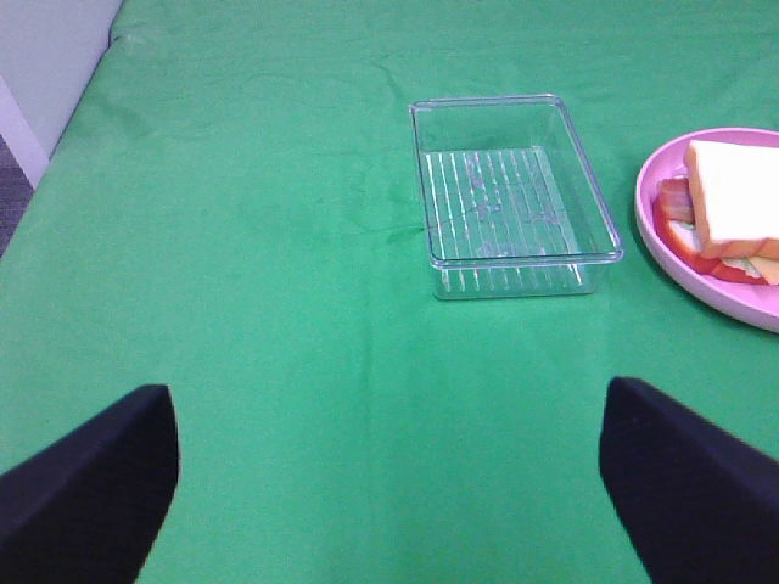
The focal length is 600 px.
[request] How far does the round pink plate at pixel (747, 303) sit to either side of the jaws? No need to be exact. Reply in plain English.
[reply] The side offset from the fingertips to the round pink plate at pixel (747, 303) works out to 25 centimetres right.
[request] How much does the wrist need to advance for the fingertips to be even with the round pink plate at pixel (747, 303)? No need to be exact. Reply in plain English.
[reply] The axial distance from the jaws to the round pink plate at pixel (747, 303) is 27 centimetres.
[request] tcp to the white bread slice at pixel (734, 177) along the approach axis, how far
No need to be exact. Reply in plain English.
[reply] For the fingertips to be even with the white bread slice at pixel (734, 177), the arm must advance 35 centimetres.
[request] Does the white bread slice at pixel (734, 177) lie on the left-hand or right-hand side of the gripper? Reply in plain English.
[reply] Horizontally, the white bread slice at pixel (734, 177) is offset from the gripper to the right.
